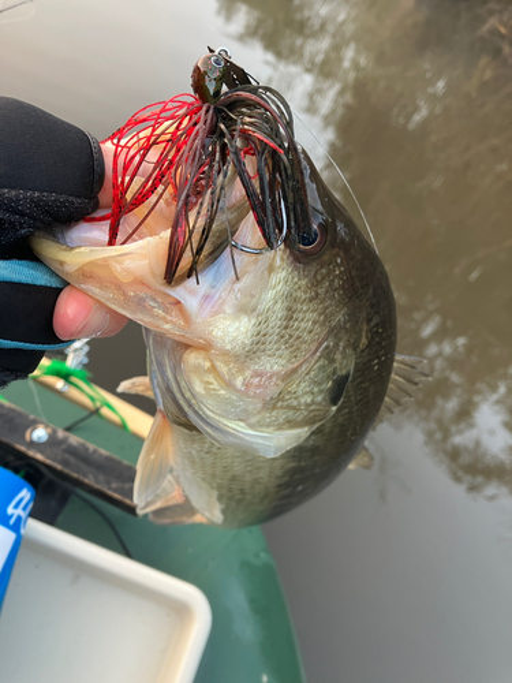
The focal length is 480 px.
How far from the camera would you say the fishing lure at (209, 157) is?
It's roughly 15.2 centimeters from the lens.

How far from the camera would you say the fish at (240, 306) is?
It's roughly 17.7 centimeters from the lens.

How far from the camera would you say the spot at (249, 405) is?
It's roughly 20.4 centimeters from the lens.

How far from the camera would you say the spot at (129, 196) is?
It's roughly 17.6 centimeters from the lens.

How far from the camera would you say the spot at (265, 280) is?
It's roughly 17.7 centimeters from the lens.

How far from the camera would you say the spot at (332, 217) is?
It's roughly 19.1 centimeters from the lens.

